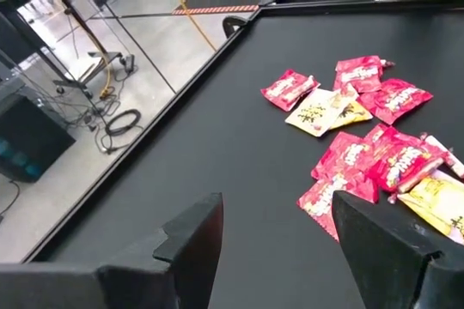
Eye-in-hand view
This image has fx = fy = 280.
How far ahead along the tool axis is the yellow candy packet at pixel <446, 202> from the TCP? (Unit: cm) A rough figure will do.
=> 16
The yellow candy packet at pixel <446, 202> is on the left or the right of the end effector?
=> right
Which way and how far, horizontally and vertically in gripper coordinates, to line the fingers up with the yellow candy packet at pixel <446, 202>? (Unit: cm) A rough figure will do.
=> right: 19, down: 9
